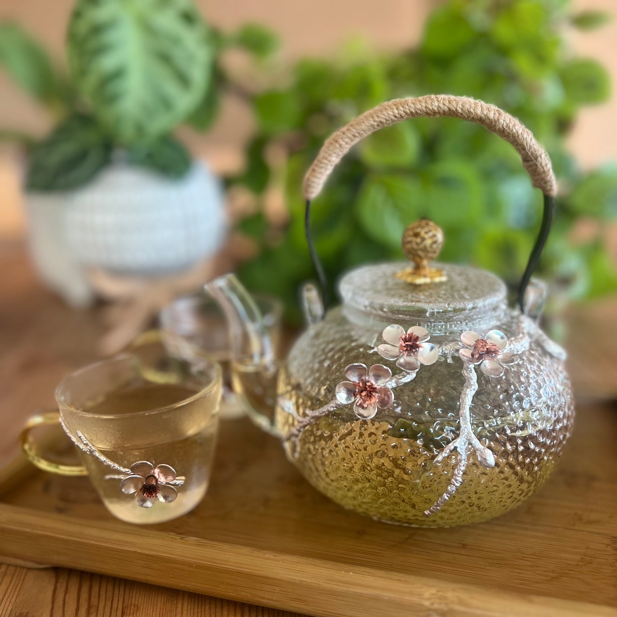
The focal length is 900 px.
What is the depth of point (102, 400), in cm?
47.3
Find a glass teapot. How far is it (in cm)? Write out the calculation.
Pixel: (413, 364)
Endpoints: (413, 98), (413, 524)
Apparent span = 524 - 98 = 426 px
True span ~ 19.4 cm
Depth = focal length * true span / apparent span = 900 * 19.4 / 426 = 41.0 cm
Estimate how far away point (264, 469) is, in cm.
48.9
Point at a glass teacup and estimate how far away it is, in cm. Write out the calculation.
Pixel: (140, 432)
Endpoints: (29, 421), (216, 437)
Apparent span = sqrt((216 - 29)**2 + (437 - 421)**2) = 188 px
True span ~ 9.1 cm
Depth = focal length * true span / apparent span = 900 * 9.1 / 188 = 43.6 cm
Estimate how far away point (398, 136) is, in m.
0.618
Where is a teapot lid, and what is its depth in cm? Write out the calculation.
Pixel: (426, 299)
Endpoints: (340, 292), (505, 302)
Apparent span = sqrt((505 - 340)**2 + (302 - 292)**2) = 165 px
True span ~ 7.8 cm
Depth = focal length * true span / apparent span = 900 * 7.8 / 165 = 42.5 cm
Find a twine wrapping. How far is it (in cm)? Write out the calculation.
Pixel: (432, 109)
Endpoints: (323, 144), (532, 135)
Apparent span = sqrt((532 - 323)**2 + (144 - 135)**2) = 209 px
True span ~ 9.3 cm
Depth = focal length * true span / apparent span = 900 * 9.3 / 209 = 40.0 cm
